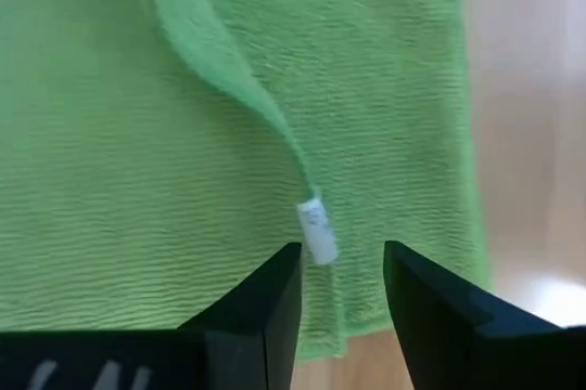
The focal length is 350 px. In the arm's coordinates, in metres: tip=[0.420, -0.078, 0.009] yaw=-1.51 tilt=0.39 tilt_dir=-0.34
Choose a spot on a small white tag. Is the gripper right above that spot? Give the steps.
Small white tag: at (316, 230)
Spot straight below the gripper: (337, 252)
Error right in the picture: about -0.008 m
Error up in the picture: about 0.007 m
Picture right, in the arm's axes = (cos(yaw), sin(yaw)) = (cos(-1.51), sin(-1.51)) = (0.061, -0.998)
Picture up, in the arm's axes = (-sin(yaw), cos(yaw)) = (0.998, 0.061)
Move = error right * picture right + error up * picture up = -0.008 * (0.061, -0.998) + 0.007 * (0.998, 0.061) = (0.006, 0.008) m
New position = tip + move = (0.420, -0.078) + (0.006, 0.008) = (0.426, -0.070) m
Distance to move = sqrt(0.006^2 + 0.008^2) = 0.010 m
Lined up (within 0.02 m)? 0.010 < 0.02, so yes
